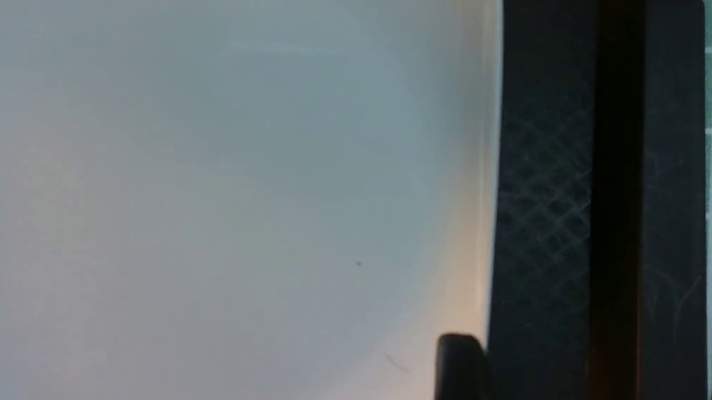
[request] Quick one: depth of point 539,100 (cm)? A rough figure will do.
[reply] roughly 30 cm
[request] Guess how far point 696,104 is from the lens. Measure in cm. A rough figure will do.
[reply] roughly 26 cm
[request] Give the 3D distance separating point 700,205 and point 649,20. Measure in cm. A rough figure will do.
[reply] roughly 8 cm
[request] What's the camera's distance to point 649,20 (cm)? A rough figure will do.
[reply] roughly 27 cm
